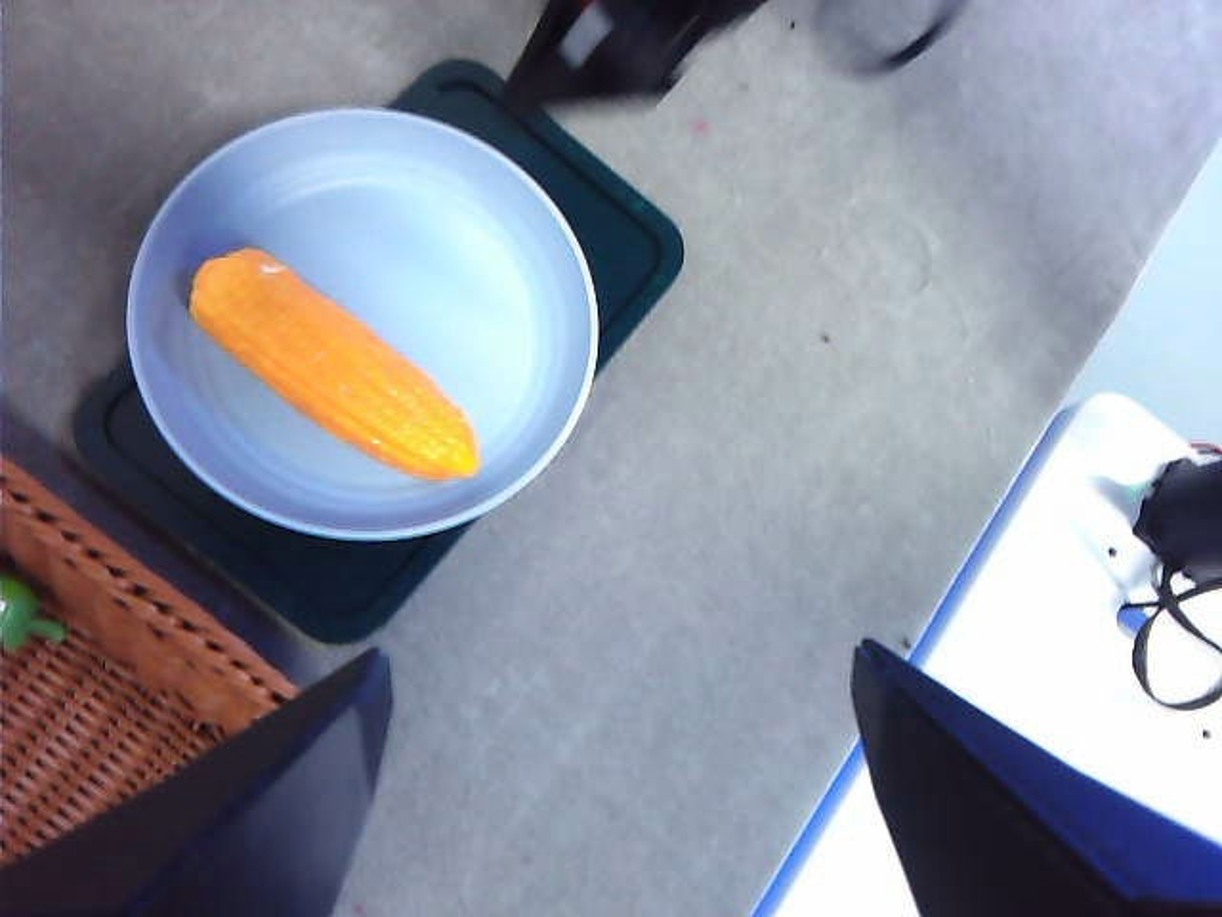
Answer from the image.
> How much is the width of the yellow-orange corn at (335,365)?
Probably around 4.6 centimeters.
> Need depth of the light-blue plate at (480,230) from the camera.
43.9 centimeters.
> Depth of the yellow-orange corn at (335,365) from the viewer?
About 36.8 centimeters from the camera.
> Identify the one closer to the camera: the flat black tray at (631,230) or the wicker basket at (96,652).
The wicker basket is in front.
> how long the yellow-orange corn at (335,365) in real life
Approximately 14.3 centimeters.
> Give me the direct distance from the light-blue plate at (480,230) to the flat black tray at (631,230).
Best guess: 7.9 centimeters.
